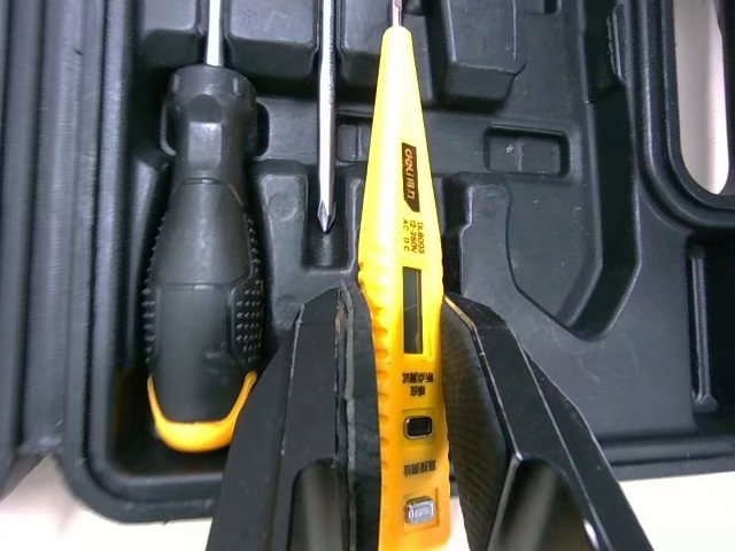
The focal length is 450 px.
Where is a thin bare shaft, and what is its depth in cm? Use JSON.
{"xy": [326, 125], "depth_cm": 10.8}
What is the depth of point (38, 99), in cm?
8.9
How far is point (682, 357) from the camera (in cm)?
11.6
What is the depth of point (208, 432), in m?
0.087
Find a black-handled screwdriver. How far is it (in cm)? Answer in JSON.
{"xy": [202, 300], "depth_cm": 8.8}
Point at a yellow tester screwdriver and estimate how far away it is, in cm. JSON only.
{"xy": [405, 258], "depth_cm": 9.4}
